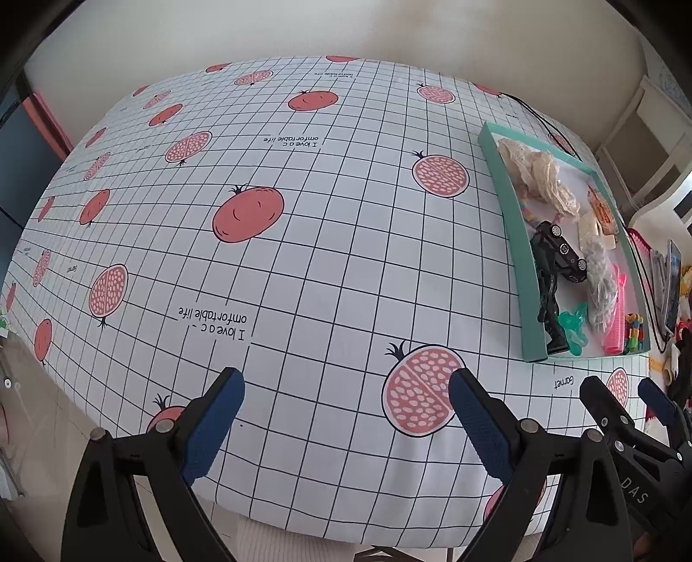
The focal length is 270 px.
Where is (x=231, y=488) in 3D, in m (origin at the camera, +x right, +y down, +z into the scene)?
(-0.077, 0.132, 0.137)

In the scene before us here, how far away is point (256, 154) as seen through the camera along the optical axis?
0.771 ft

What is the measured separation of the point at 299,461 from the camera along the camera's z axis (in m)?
0.147

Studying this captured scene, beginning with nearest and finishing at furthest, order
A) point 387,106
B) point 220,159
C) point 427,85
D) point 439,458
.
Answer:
point 439,458
point 220,159
point 387,106
point 427,85

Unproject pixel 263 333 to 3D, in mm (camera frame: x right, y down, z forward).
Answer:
(-54, 25, 175)

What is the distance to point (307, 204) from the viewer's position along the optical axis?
21.1 cm

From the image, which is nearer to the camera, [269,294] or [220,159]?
[269,294]

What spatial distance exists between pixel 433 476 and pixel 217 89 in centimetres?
56.3

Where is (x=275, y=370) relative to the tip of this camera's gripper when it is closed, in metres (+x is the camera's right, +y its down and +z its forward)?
(-0.045, 0.014, 0.036)

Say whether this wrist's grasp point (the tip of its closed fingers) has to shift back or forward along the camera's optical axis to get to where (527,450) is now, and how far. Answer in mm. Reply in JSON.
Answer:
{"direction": "back", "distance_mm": 76}

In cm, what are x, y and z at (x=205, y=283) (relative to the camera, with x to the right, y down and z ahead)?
(-10.8, -1.1, 18.7)

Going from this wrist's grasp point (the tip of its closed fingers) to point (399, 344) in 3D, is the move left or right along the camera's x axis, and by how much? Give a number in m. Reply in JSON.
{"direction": "right", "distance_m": 0.038}

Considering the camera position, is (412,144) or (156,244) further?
(412,144)

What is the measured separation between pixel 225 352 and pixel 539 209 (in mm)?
297

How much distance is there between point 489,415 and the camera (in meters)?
0.074

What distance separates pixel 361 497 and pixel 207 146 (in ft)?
1.206

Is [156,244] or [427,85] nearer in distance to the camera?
[156,244]

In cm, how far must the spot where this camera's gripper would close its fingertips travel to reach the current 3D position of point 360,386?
4.2

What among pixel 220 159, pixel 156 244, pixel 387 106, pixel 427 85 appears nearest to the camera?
pixel 156 244

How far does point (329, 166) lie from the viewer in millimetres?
227

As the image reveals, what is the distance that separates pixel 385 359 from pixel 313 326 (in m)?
0.053

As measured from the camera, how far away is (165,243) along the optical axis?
201 millimetres

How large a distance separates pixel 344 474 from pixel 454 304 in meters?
0.141

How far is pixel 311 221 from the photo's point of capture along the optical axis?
8.08 inches

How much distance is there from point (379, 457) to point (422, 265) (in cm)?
13.9

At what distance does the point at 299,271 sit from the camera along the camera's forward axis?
0.626 feet

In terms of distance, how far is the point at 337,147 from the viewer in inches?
9.32
